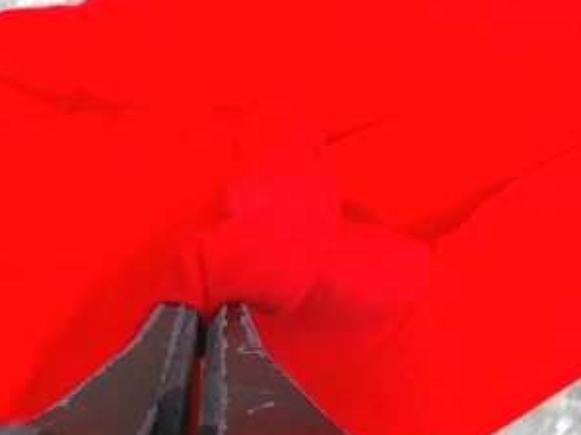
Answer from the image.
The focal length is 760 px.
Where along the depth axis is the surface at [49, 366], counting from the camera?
298 millimetres.
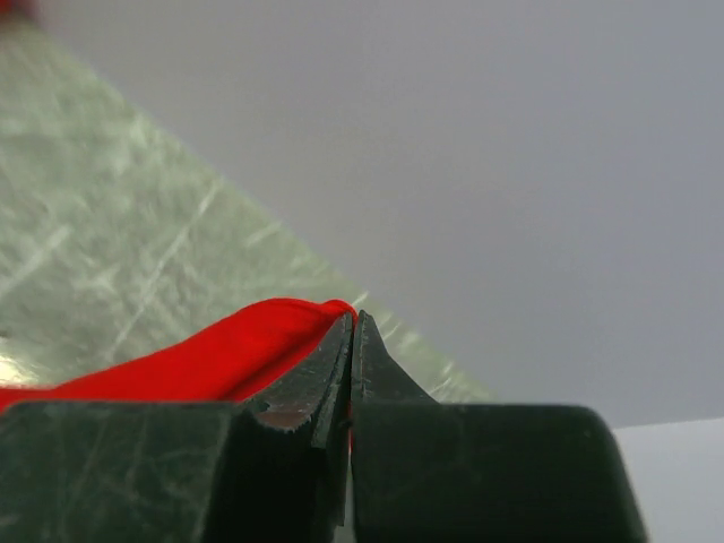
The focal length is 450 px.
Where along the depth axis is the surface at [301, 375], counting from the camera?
93 millimetres.
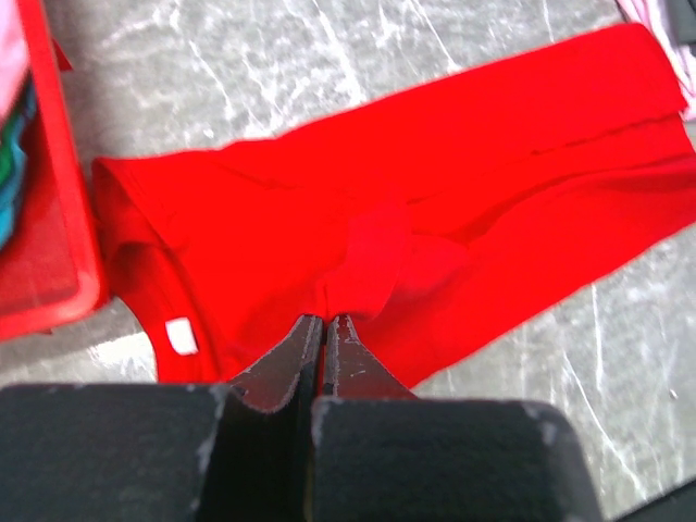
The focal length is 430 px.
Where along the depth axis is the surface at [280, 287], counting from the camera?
347 millimetres.
